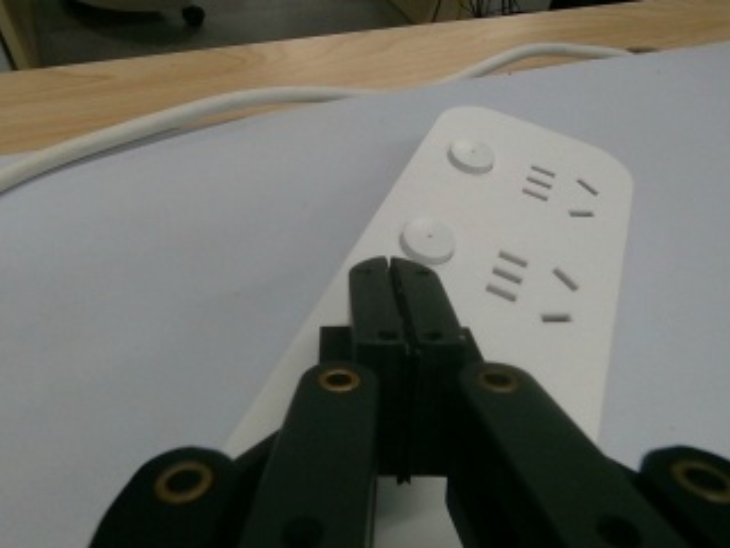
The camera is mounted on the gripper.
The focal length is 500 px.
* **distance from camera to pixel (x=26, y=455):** 114 mm.
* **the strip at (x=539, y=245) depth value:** 139 mm.
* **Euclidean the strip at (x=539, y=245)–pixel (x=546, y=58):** 197 mm.
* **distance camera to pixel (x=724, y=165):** 234 mm.
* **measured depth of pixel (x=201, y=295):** 149 mm.
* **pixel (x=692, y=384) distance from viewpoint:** 155 mm.
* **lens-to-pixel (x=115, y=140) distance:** 180 mm.
